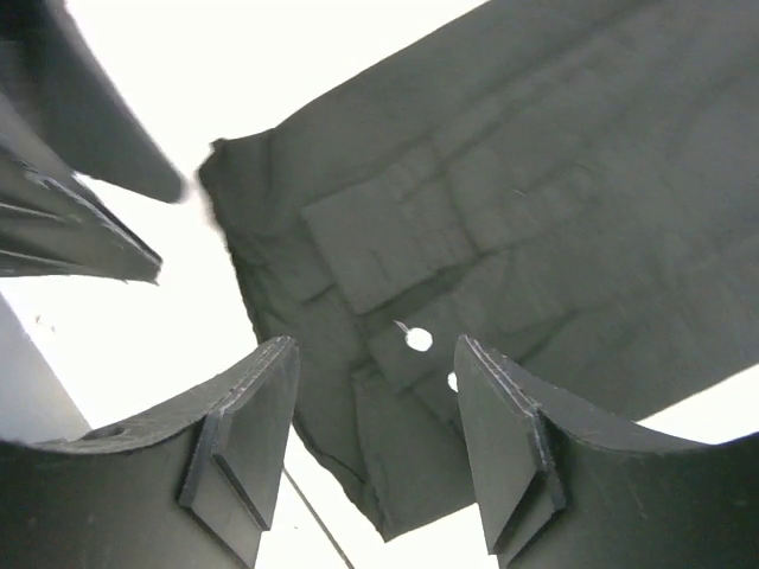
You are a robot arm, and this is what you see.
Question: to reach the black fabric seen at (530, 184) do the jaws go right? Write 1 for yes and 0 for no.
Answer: 1

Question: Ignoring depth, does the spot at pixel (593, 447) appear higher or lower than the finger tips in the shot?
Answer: lower

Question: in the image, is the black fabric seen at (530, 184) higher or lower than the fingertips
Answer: higher

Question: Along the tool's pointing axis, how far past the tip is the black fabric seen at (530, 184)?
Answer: 14.3 cm

